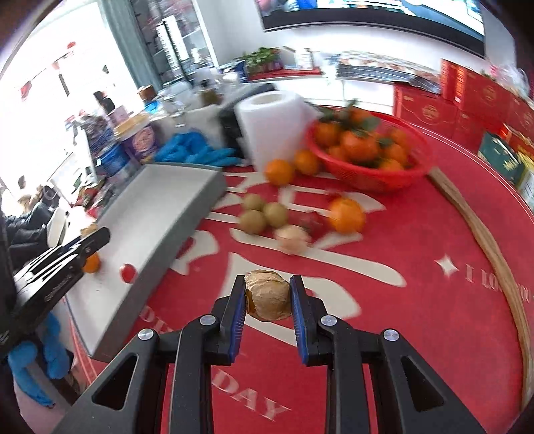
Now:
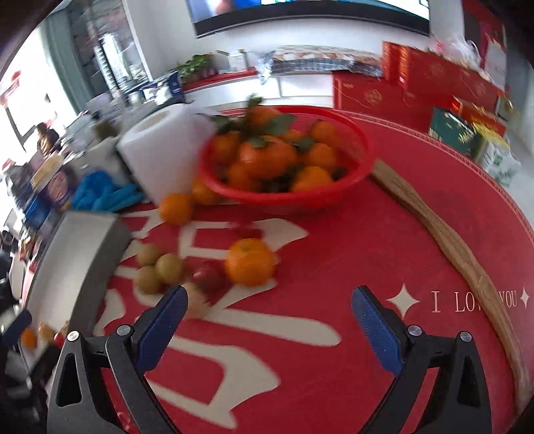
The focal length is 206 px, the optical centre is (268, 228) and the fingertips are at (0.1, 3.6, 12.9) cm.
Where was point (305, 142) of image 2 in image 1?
[385, 141]
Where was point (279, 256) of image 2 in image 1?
[364, 219]
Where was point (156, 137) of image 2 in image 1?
[273, 112]
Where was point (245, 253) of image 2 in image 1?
[347, 207]
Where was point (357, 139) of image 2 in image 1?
[422, 146]
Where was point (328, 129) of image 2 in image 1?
[402, 135]
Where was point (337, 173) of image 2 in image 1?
[407, 167]
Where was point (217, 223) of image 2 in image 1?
[312, 189]
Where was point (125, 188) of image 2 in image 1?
[223, 150]
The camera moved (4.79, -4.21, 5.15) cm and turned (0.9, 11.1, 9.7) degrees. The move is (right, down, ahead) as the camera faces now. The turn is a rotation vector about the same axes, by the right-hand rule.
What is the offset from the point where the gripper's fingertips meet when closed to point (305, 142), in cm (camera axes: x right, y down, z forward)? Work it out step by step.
In image 1: (385, 141)
Lens distortion: too large to triangulate
Estimated depth ≈ 18.2 cm
Right of the camera ≈ 3.4 cm
Down from the camera ≈ -8.1 cm
From the fingertips = (right, down, depth) - fingertips = (3.4, -8.1, 18.2) - (0.1, 3.6, 12.9) = (3.3, -11.7, 5.3) cm
Between the fingers? no
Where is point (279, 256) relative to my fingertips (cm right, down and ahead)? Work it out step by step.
In image 1: (364, 219)
Lens distortion: small
Corrected for the turn = (364, 219) rotated by (-0.9, -11.1, -9.7) degrees = (317, 211)
Parallax in y = 211 - 256 = -45 px
Pixels from centre = 211 - 228 = -17 px
Depth = (focal length · move down - pixels from centre · move ahead) / parallax = (206 · (-4.21) - (-17) · 5.15) / (-45) = (-867.26 - (-87.55)) / (-45) = -779.71 / (-45) = 17.3 cm
Right of the camera = (x - centre x) · depth / focal length = (279 - 268) · 17.3 / 206 = 0.9 cm
Down from the camera = (y - centre y) · depth / focal length = (256 - 228) · 17.3 / 206 = 2.4 cm
From the fingertips = (right, down, depth) - fingertips = (0.9, 2.4, 17.3) - (0.1, 3.6, 12.9) = (0.8, -1.2, 4.4) cm
Between the fingers? no
